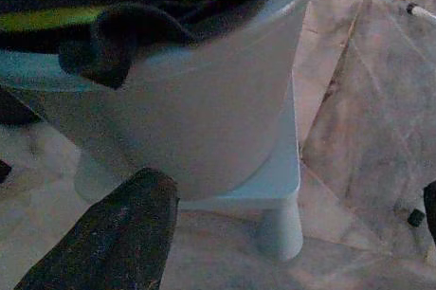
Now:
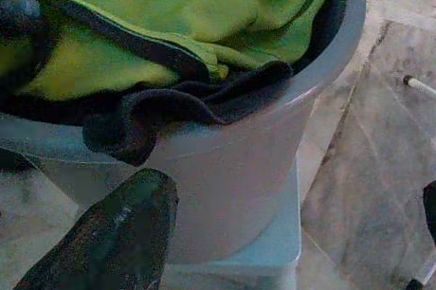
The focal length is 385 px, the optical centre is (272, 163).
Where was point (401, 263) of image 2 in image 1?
[403, 195]
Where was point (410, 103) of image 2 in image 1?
[414, 33]
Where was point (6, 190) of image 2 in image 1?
[13, 144]
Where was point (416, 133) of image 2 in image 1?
[420, 64]
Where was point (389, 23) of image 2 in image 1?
out of view
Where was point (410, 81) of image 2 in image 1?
[414, 9]
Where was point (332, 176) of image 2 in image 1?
[333, 113]
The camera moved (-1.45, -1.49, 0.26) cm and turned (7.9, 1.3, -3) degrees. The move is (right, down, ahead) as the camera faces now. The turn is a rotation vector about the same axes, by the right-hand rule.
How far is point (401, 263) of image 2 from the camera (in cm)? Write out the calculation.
Same point in image 1: (403, 195)
Lens distortion: small
Corrected for the turn = (403, 195) rotated by (-7.9, -1.3, 3) degrees = (393, 256)
Parallax in x = 393 - 401 = -8 px, too small to triangulate
Estimated depth ≈ 77.8 cm
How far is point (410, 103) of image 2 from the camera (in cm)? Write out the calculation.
Same point in image 1: (414, 33)
Lens distortion: small
Corrected for the turn = (414, 33) rotated by (-7.9, -1.3, 3) degrees = (404, 98)
Parallax in x = 404 - 410 = -6 px, too small to triangulate
Estimated depth ≈ 101.0 cm
